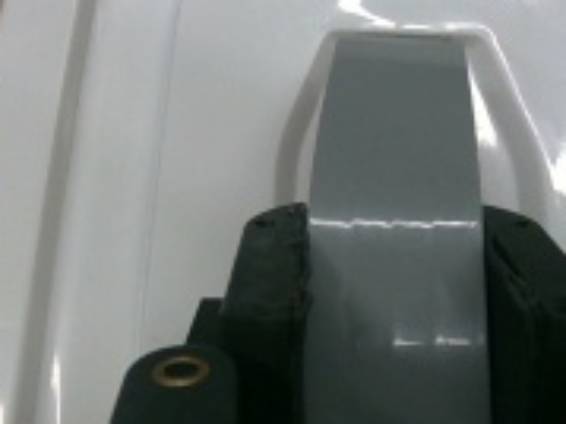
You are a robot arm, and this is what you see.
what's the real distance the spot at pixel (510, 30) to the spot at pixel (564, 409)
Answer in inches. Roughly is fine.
About 5 in
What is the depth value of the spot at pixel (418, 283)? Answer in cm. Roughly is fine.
About 9 cm
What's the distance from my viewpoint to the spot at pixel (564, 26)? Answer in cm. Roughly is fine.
About 19 cm
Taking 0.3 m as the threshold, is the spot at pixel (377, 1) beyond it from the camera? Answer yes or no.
No
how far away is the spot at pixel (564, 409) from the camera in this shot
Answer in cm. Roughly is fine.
About 8 cm
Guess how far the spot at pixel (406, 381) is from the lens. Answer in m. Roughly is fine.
About 0.08 m
